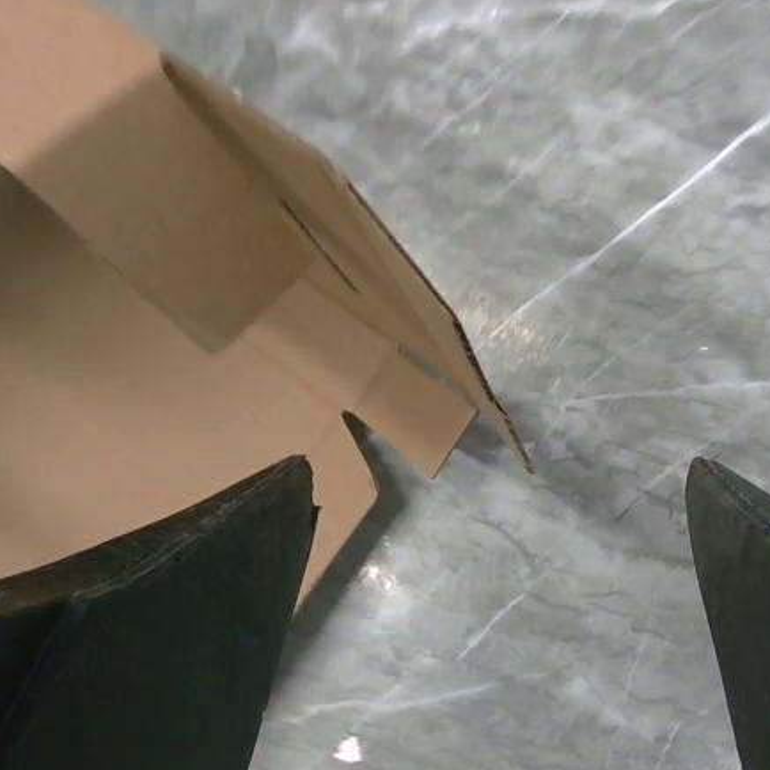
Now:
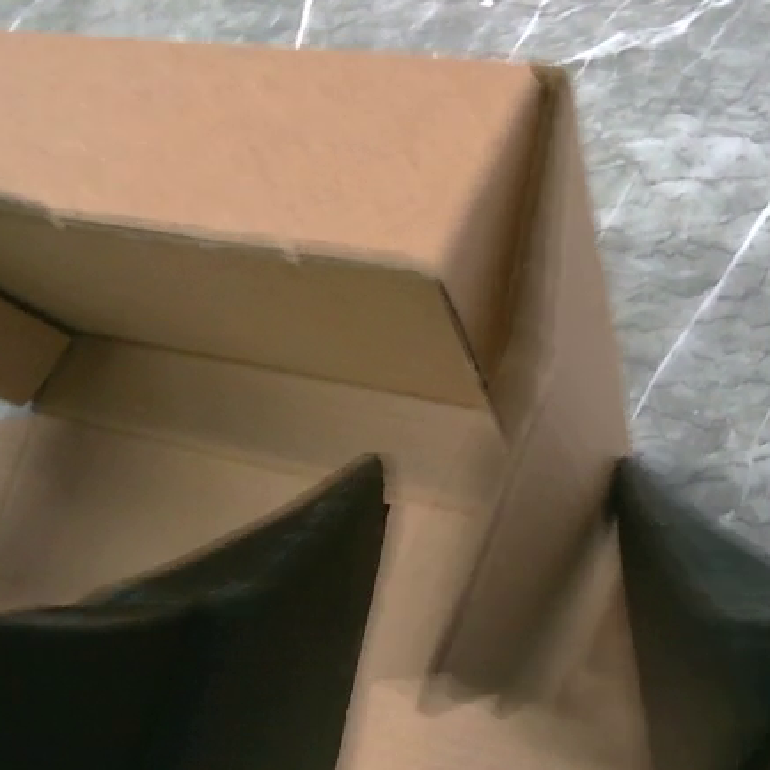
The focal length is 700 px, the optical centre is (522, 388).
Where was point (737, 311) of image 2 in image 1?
[602, 282]
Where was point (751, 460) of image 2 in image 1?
[563, 408]
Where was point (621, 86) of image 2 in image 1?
[586, 48]
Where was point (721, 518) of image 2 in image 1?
[523, 445]
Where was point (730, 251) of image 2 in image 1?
[617, 228]
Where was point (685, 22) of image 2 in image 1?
[665, 3]
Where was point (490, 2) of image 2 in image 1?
out of view
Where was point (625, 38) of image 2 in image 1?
[606, 2]
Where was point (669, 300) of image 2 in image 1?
[551, 254]
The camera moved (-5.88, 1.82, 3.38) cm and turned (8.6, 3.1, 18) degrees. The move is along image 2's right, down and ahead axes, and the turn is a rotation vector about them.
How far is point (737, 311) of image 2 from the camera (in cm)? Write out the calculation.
Same point in image 1: (602, 282)
Lens distortion: small
Without the rotation = (602, 282) rotated by (-8.6, -3.1, -18) degrees = (544, 373)
Parallax in x = 544 - 737 = -193 px
Pixels from centre = 544 - 522 = 22 px
Depth = (focal length * move right - pixels from centre * move ahead) / parallax = (700 * (-5.88) - 22 * 3.38) / (-193) = (-4116 - 74.36) / (-193) = -4190.36 / (-193) = 21.7 cm
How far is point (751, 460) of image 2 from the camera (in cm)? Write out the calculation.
Same point in image 1: (563, 408)
Lens distortion: small
Without the rotation = (563, 408) rotated by (-8.6, -3.1, -18) degrees = (547, 505)
Parallax in x = 547 - 751 = -204 px
Pixels from centre = 547 - 522 = 25 px
Depth = (focal length * move right - pixels from centre * move ahead) / parallax = (700 * (-5.88) - 25 * 3.38) / (-204) = (-4116 - 84.5) / (-204) = -4200.5 / (-204) = 20.6 cm
